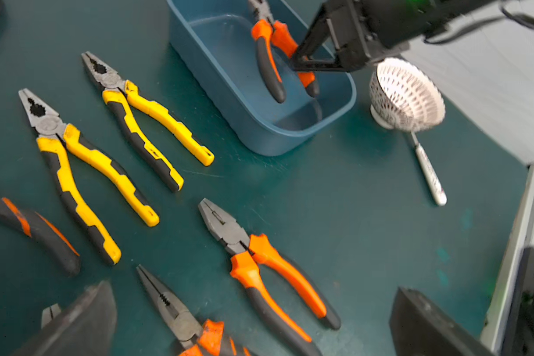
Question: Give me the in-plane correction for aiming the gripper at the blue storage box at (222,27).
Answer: left: 0.046 metres, then up: 0.028 metres

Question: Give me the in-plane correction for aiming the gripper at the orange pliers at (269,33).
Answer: right: 0.016 metres, then up: 0.041 metres

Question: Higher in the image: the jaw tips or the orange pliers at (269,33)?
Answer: the orange pliers at (269,33)

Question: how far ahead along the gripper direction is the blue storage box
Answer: 0.390 metres

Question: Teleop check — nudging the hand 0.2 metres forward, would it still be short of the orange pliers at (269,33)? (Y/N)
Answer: Y

